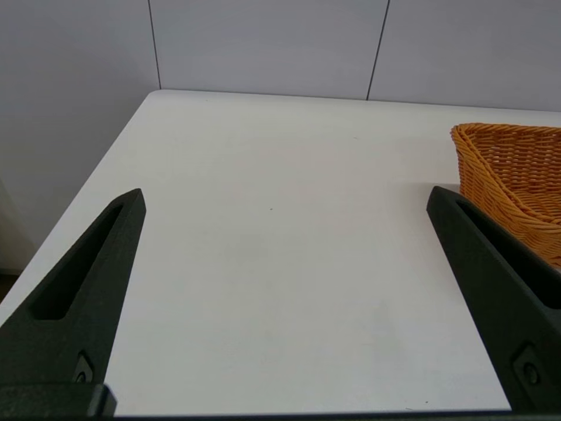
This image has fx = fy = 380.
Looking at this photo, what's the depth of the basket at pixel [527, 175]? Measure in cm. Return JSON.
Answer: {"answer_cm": 49.0}
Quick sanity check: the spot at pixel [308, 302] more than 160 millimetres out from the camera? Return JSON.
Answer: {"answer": true}
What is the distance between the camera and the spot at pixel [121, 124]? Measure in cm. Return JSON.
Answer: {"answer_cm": 71.7}
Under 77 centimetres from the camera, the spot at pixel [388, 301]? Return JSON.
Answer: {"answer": true}
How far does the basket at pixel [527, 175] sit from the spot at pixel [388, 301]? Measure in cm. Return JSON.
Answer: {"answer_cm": 28.4}
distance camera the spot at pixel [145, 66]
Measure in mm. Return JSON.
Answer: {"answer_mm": 645}
